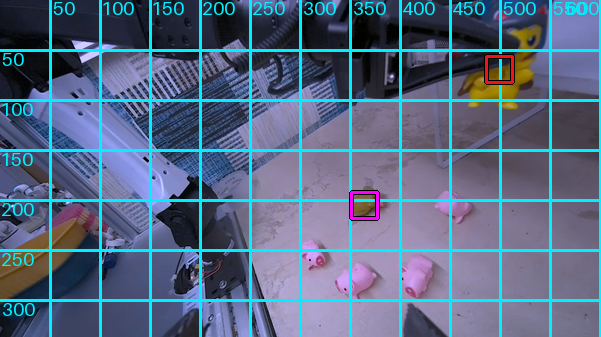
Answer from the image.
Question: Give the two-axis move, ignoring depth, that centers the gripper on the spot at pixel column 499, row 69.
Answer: Right by 127 mm, up by 84 mm

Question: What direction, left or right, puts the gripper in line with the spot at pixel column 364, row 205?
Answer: Right

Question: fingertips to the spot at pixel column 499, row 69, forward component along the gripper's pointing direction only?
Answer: 105 mm

